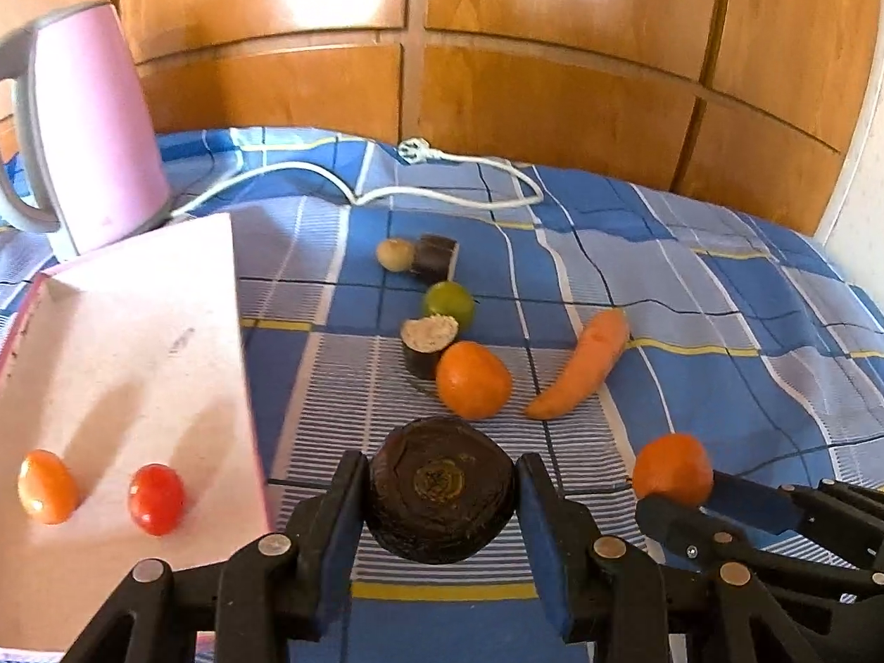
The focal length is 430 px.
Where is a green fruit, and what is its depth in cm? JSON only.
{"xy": [445, 298], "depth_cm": 25.3}
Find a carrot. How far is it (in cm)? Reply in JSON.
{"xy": [602, 343], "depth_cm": 24.3}
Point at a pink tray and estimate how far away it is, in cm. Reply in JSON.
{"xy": [120, 368], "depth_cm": 21.6}
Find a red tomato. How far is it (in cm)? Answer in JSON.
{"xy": [155, 498], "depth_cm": 14.2}
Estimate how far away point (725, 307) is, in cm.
32.3
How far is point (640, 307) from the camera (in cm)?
30.8
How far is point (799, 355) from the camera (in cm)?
27.9
